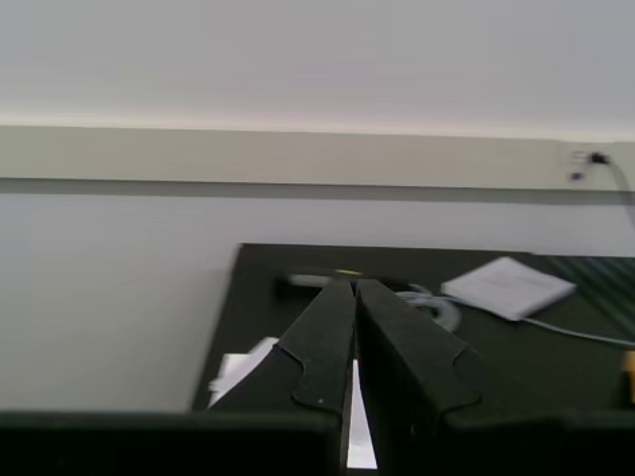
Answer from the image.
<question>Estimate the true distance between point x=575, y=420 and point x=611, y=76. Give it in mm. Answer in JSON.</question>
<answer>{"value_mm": 769}</answer>
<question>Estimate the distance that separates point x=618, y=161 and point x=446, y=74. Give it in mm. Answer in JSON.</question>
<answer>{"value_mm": 261}</answer>
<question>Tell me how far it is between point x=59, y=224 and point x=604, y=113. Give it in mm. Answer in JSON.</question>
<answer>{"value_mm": 738}</answer>
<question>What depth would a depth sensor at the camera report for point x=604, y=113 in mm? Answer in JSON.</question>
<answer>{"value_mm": 692}</answer>
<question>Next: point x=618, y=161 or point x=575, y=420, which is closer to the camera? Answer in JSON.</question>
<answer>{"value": "point x=575, y=420"}</answer>
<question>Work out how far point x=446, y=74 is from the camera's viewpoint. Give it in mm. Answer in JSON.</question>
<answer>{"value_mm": 664}</answer>
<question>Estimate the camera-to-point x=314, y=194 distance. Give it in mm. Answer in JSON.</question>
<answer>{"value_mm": 701}</answer>
